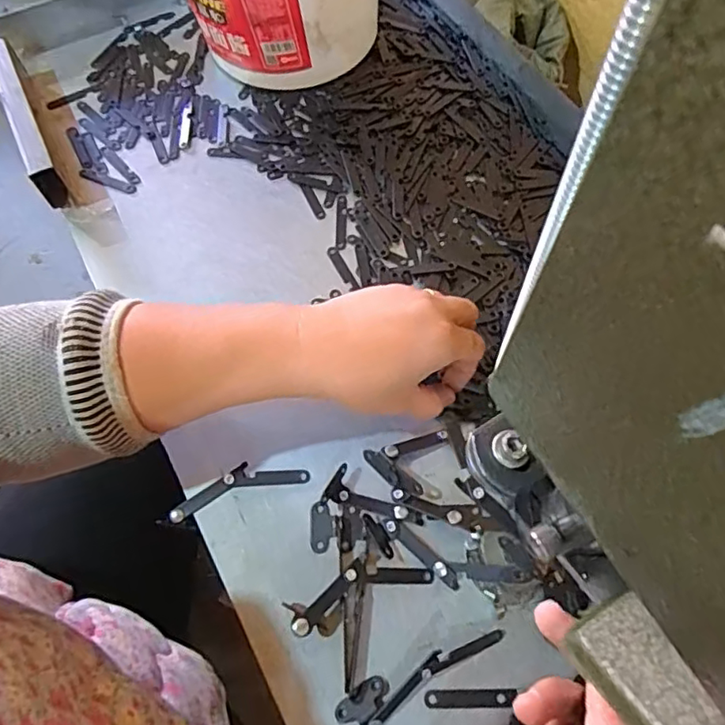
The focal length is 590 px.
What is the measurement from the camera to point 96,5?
0.560 meters

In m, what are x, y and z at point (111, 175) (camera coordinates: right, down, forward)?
(-0.206, -0.156, 0.482)

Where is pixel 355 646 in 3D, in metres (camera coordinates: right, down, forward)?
(-0.003, 0.156, 0.340)

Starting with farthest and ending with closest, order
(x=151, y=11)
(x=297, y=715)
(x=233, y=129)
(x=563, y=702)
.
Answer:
(x=151, y=11) → (x=233, y=129) → (x=297, y=715) → (x=563, y=702)

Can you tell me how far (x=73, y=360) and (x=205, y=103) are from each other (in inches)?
12.55

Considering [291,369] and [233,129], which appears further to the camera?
[233,129]

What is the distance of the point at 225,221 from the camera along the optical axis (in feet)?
1.518

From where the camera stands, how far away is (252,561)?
14.12 inches

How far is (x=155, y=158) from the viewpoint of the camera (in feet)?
1.606

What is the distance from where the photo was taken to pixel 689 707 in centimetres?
15.3

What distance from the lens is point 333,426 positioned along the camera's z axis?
0.392 metres

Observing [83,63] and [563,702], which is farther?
[83,63]

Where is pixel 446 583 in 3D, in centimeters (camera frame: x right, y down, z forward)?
(4.9, 12.7, 34.9)

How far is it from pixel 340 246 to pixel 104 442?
22.3 cm

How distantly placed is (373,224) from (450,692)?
31.5cm

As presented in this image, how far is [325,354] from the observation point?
0.307 meters

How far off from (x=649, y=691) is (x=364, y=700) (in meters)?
0.203

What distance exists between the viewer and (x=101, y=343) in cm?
29.6

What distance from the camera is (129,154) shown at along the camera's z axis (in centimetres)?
49.3

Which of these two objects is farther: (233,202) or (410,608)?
(233,202)

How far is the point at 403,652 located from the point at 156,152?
421 millimetres

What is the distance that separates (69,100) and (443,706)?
0.549 metres

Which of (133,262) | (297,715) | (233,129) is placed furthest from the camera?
(233,129)
